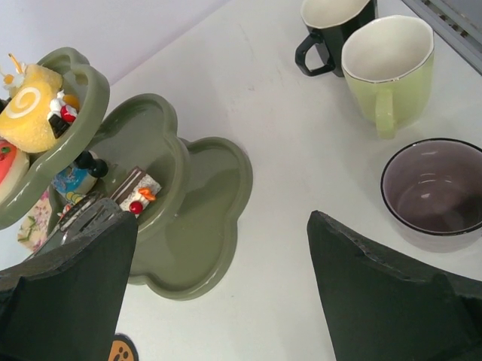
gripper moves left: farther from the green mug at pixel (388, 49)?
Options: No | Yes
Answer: Yes
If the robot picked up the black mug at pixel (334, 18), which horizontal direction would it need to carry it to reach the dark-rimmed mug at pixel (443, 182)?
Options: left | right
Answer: right
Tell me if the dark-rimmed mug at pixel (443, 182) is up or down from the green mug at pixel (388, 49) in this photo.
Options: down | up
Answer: down
